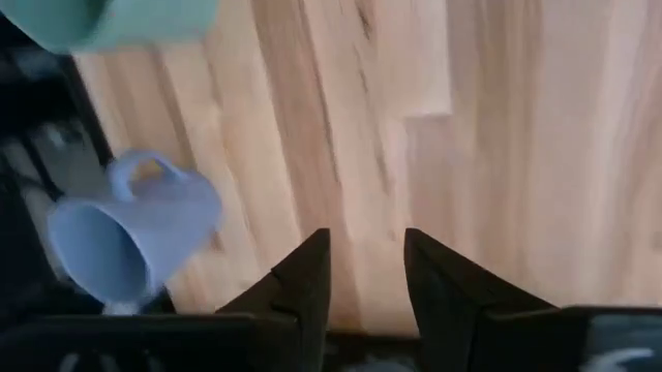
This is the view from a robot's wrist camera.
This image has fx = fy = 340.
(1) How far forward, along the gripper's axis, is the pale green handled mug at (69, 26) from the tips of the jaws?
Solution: 5 in
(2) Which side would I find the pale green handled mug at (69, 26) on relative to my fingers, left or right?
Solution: Left
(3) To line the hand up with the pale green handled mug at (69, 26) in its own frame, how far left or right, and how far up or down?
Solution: Left 7 in, up 3 in
